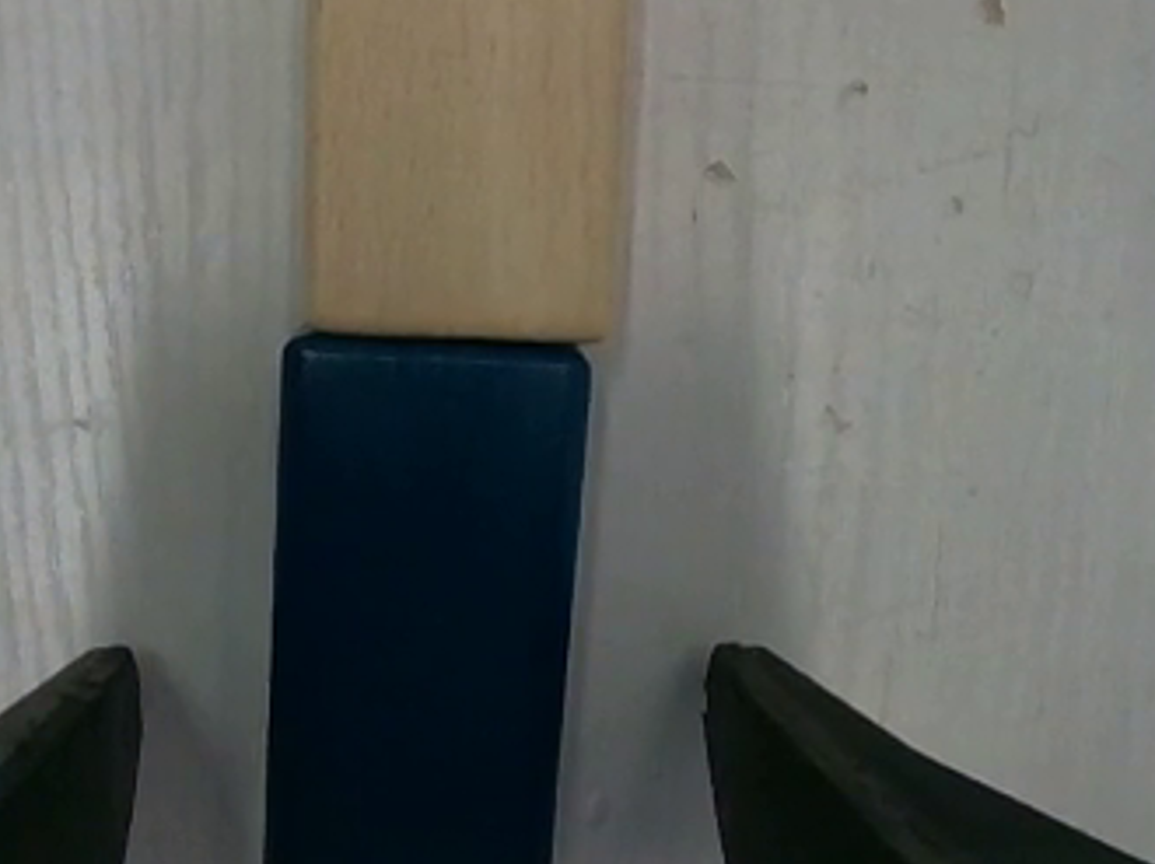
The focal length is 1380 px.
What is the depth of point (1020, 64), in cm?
14.0
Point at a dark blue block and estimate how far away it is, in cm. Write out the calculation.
Location: (428, 631)
Opposite edges: (273, 618), (567, 632)
Size in the image = √((567 − 273)² + (632 − 618)²) = 294 px
Physical size ≈ 2.9 cm
Distance from the camera = focal length × physical size ÷ size in the image = 1380 × 2.9 ÷ 294 = 13.6 cm
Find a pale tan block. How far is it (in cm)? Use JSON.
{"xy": [470, 1], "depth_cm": 12.7}
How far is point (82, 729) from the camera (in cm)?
12.2
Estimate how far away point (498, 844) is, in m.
0.14
